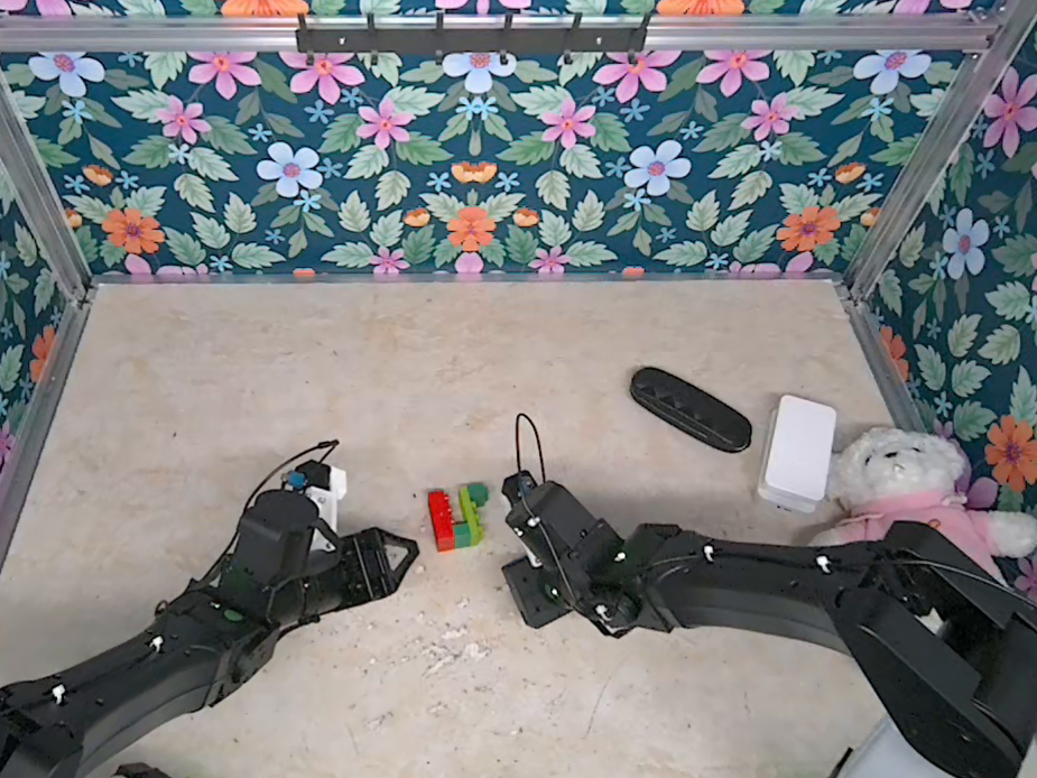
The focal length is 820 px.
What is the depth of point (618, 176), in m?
1.125
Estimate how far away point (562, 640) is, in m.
0.887
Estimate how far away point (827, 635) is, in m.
0.517
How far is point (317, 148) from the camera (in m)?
1.093
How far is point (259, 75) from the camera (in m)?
1.008
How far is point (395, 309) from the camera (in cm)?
119.4
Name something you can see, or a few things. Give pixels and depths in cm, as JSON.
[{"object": "red lego brick", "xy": [441, 515], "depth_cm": 95.5}, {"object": "black hook rail", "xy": [372, 40], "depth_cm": 93.7}, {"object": "black oval remote", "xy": [670, 400], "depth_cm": 104.5}]
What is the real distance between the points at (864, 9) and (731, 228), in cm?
33.6
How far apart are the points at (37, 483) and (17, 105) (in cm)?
47.5
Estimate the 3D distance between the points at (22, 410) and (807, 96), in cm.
111.3
